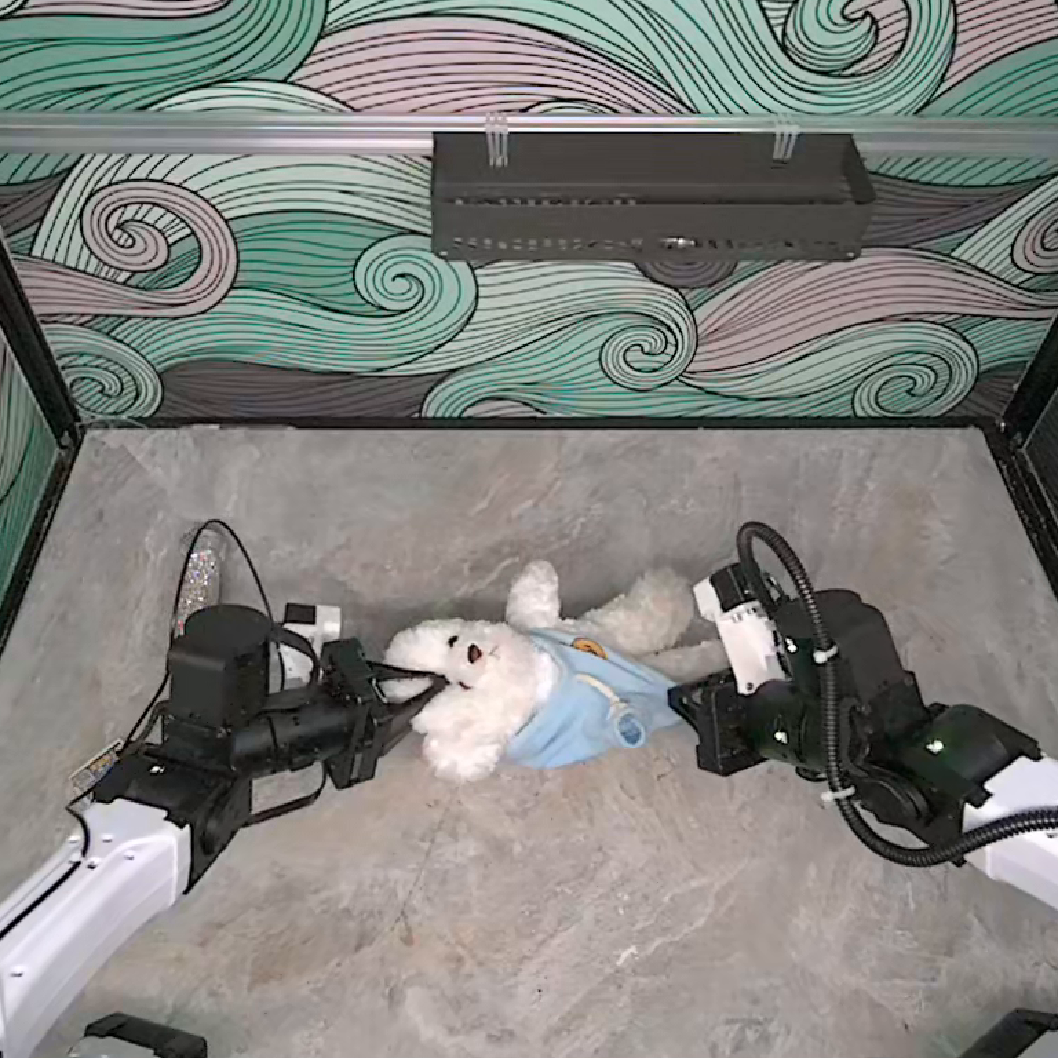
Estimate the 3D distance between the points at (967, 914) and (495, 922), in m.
0.41
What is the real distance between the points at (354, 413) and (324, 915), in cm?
60.8
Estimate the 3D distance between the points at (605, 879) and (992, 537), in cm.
60.3
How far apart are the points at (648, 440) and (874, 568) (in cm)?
30.0
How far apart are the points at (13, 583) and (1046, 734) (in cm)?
110.4
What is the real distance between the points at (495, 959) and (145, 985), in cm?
28.9
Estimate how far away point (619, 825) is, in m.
0.91
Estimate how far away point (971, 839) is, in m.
0.56
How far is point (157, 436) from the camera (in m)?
1.23
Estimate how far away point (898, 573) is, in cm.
108.8
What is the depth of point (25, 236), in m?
1.07
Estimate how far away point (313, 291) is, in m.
1.14
